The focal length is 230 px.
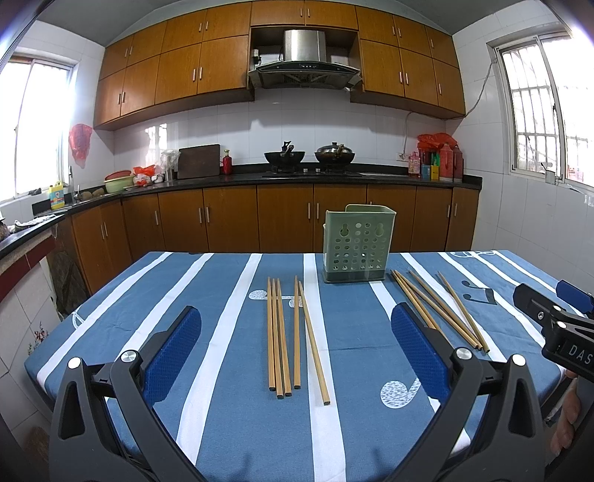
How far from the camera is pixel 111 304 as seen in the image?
12.49 inches

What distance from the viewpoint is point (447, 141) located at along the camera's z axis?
1.688 meters

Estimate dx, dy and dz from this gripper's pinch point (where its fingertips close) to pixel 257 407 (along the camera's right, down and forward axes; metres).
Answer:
(-0.039, 0.134, 0.054)

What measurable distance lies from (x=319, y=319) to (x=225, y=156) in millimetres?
1863

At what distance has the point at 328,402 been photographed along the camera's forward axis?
19.0 cm

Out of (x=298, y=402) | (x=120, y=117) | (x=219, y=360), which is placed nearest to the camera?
(x=298, y=402)

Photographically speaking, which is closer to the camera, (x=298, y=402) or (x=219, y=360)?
(x=298, y=402)

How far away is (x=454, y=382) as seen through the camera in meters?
0.052

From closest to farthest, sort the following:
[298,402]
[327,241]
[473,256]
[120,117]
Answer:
[298,402]
[327,241]
[473,256]
[120,117]

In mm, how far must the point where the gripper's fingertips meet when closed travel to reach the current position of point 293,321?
215

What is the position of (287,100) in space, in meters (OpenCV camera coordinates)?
(-0.082, -1.259, 1.783)

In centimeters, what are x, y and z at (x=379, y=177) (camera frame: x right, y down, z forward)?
(63.8, -48.9, 162.7)

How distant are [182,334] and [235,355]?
0.195m

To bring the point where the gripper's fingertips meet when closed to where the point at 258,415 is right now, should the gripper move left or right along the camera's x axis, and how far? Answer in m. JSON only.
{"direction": "left", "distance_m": 0.037}

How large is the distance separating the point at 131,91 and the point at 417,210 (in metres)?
2.642

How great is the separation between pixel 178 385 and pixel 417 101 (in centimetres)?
221.7

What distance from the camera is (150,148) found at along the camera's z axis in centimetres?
181.8

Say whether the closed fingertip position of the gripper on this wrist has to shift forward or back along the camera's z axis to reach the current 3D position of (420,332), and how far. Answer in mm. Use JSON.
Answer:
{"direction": "back", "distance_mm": 49}

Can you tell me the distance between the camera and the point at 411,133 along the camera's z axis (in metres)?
1.901

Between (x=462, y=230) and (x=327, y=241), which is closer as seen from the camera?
(x=327, y=241)

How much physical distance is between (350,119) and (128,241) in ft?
7.270

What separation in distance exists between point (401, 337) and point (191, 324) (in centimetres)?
10.6

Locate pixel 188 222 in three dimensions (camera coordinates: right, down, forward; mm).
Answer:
(-772, -132, 1505)

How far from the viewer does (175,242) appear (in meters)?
1.546

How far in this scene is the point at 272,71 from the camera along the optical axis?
4.393 feet

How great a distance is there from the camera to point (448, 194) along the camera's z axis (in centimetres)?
154.0

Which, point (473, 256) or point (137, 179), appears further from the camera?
point (137, 179)
